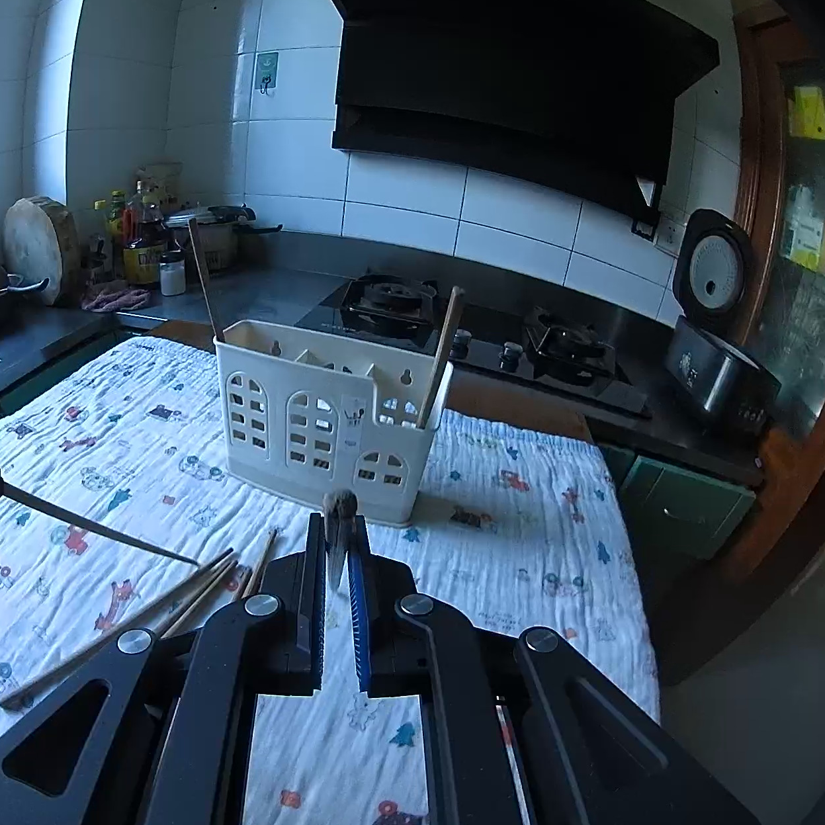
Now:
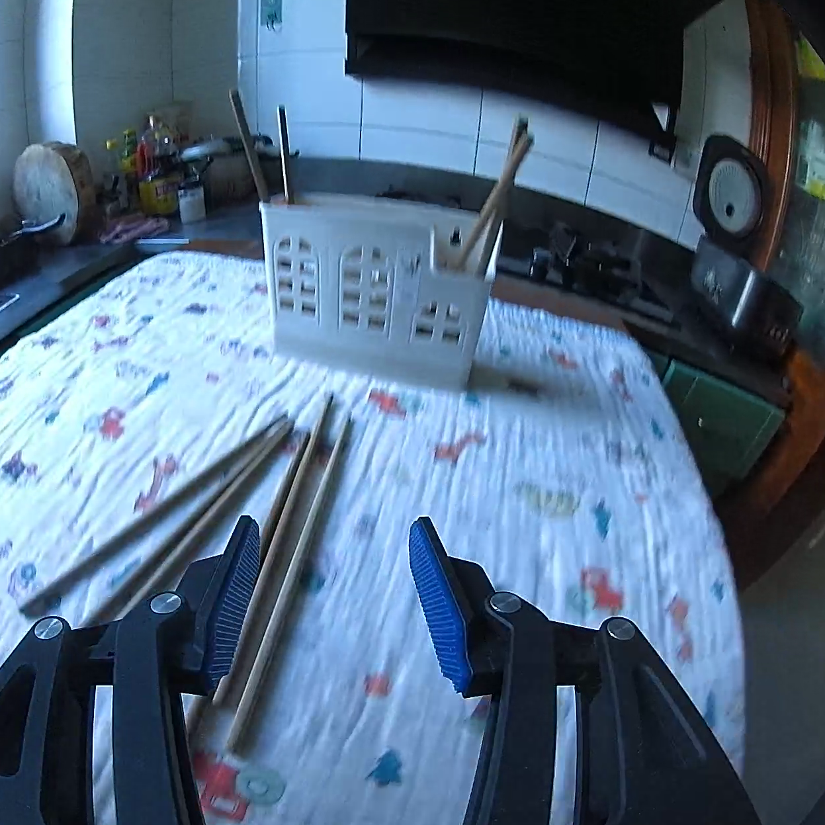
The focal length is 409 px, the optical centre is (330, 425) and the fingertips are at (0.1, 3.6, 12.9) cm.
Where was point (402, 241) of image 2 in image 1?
[345, 393]
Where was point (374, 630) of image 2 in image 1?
[292, 756]
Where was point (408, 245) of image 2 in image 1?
[351, 398]
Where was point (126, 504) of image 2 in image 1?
[87, 622]
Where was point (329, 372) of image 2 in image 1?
[277, 503]
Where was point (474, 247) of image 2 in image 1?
[418, 397]
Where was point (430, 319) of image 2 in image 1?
[372, 465]
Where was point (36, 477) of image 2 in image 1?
[9, 581]
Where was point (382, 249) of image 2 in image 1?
[326, 399]
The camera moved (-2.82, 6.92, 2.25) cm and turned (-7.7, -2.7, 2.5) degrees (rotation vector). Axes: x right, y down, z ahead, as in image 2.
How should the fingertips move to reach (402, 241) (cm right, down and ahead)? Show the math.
In image 1: (345, 393)
Lens distortion: too large to triangulate
Estimated depth: about 27.1 cm
Right of the camera: about 5.2 cm
Down from the camera: about -13.3 cm
From the fingertips = (right, down, depth) - fingertips = (5.2, -13.3, 27.1) - (0.1, 3.6, 12.9) = (5.1, -16.9, 14.2) cm
Would closing now pinch that exact spot? no
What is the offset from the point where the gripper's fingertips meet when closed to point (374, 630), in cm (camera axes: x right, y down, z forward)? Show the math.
In image 1: (292, 756)
Lens distortion: too large to triangulate
Estimated depth: about 19.0 cm
Right of the camera: about 2.3 cm
Down from the camera: about 10.5 cm
From the fingertips = (right, down, depth) - fingertips = (2.3, 10.5, 19.0) - (0.1, 3.6, 12.9) = (2.2, 6.9, 6.1) cm
Would closing now pinch that exact spot? no
